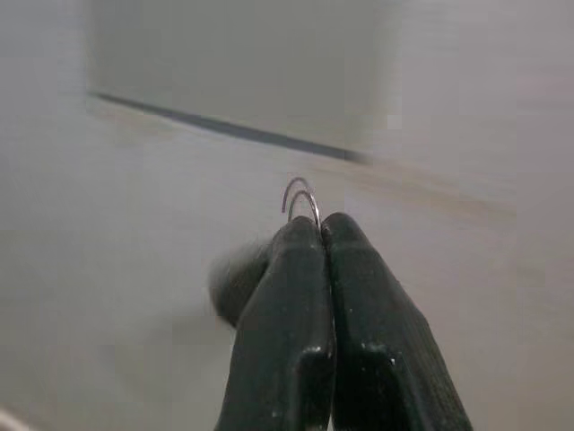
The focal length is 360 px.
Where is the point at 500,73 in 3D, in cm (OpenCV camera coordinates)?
(14.7, -9.4, 24.9)

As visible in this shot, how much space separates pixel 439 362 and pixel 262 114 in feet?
0.934

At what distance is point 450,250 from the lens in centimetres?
30.4

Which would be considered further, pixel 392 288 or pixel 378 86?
pixel 378 86

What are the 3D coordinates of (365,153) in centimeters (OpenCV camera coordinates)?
(6.6, -4.6, 30.0)

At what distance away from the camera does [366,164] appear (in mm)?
302

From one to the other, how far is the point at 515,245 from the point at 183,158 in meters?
0.306

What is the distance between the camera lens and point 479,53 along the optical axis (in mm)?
249

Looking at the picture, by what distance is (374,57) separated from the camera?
27.2 cm

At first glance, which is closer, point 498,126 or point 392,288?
point 392,288

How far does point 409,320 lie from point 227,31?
0.991ft

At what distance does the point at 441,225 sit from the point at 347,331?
267 mm

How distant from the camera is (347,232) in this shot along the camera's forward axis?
0.083 metres

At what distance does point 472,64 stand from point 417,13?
0.052 m

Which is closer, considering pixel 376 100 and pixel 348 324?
pixel 348 324

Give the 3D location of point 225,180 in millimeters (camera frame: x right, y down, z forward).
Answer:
(-58, -29, 359)

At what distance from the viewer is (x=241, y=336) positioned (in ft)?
0.198

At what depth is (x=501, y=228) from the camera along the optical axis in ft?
0.930

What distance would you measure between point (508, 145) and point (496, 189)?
3.4 centimetres

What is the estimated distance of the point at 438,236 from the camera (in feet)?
0.995

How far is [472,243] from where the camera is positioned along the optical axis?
0.296 meters
